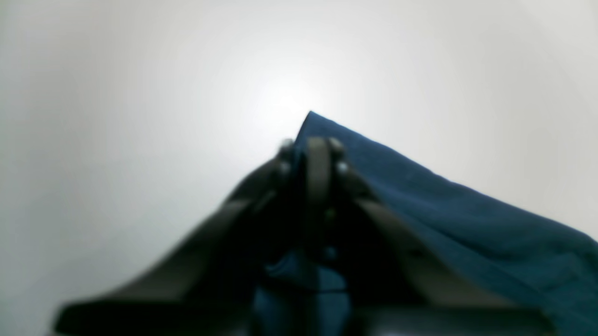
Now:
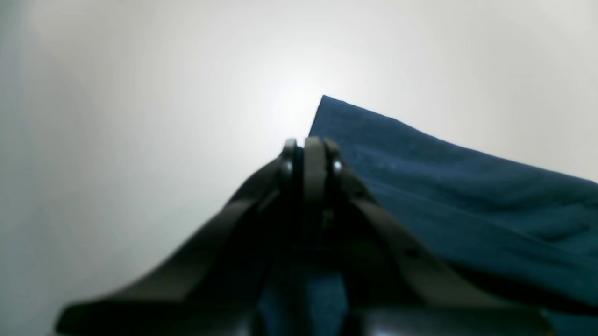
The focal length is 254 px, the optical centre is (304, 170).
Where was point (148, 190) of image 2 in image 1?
[58, 224]
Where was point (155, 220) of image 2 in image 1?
[63, 266]
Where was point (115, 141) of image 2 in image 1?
[22, 153]
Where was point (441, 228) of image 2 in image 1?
hidden
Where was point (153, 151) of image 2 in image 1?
[73, 171]
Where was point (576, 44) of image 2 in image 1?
[578, 89]
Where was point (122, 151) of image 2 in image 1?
[30, 168]
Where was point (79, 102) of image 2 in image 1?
out of view
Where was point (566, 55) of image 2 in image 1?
[569, 100]
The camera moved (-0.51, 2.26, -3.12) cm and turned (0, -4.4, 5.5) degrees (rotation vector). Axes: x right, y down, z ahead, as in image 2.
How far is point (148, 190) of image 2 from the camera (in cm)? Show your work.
In image 1: (58, 224)
Lens distortion: small
With the camera's turn undone = (58, 224) rotated by (0, 4.4, -5.5) degrees = (99, 241)
Disparity in y = 241 - 190 = 51 px
Pixels from centre = 241 - 170 = 71 px
Depth = (focal length · move down - pixels from centre · move ahead) / disparity = (254 · 2.26 - 71 · (-3.12)) / 51 = (574.04 - (-221.52)) / 51 = 795.56 / 51 = 15.6 cm
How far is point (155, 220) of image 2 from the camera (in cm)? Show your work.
In image 1: (63, 266)
Lens distortion: small
With the camera's turn undone = (63, 266) rotated by (0, 4.4, -5.5) degrees = (107, 280)
Disparity in y = 280 - 220 = 60 px
Pixels from centre = 280 - 170 = 110 px
Depth = (focal length · move down - pixels from centre · move ahead) / disparity = (254 · 2.26 - 110 · (-3.12)) / 60 = (574.04 - (-343.2)) / 60 = 917.24 / 60 = 15.3 cm
